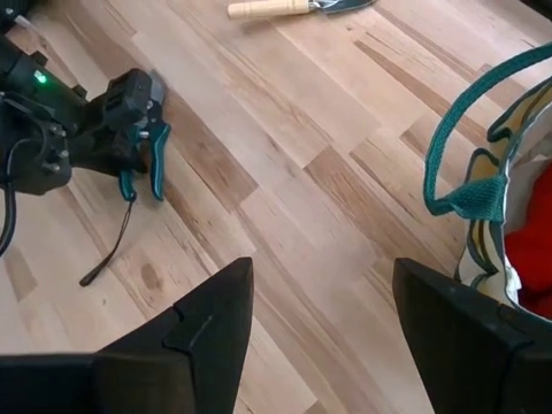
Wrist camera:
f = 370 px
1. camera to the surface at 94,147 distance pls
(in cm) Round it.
38 centimeters.
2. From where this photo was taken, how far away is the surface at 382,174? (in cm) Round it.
36 centimeters.
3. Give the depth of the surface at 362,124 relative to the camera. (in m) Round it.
0.38 meters.
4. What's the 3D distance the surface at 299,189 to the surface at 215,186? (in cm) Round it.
9 centimeters.
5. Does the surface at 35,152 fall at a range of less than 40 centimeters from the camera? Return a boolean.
True
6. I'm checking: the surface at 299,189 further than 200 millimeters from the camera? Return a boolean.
True
